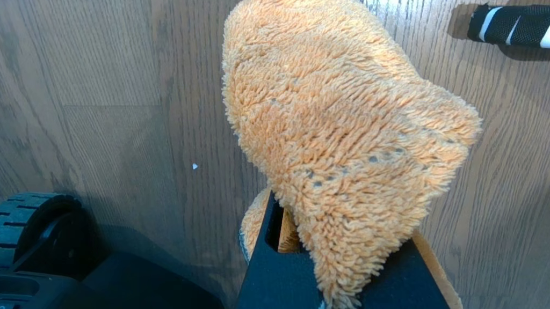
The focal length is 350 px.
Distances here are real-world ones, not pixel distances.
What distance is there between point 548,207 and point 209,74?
47.9cm

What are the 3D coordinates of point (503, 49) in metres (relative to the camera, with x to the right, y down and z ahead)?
(0.255, -0.117, 0.369)

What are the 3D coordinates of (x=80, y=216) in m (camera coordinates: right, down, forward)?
(-0.265, 0.085, 0.486)

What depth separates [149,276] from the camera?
49.7 cm

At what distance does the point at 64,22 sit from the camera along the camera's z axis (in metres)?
0.399

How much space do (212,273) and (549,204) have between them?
0.488 m

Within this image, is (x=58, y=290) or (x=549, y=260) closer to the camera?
(x=58, y=290)

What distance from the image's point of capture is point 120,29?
15.58 inches

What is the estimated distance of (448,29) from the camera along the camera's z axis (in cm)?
36.5

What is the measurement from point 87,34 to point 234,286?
395 mm

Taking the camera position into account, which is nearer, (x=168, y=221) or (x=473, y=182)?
(x=473, y=182)

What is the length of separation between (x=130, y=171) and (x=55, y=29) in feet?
0.607

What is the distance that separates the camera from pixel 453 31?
1.199ft

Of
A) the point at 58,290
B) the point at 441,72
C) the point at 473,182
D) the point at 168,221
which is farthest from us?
the point at 168,221

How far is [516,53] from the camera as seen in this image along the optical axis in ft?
1.212

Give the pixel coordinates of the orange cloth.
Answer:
(337,124)

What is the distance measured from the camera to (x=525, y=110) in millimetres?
394

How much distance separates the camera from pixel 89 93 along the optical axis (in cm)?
43.0
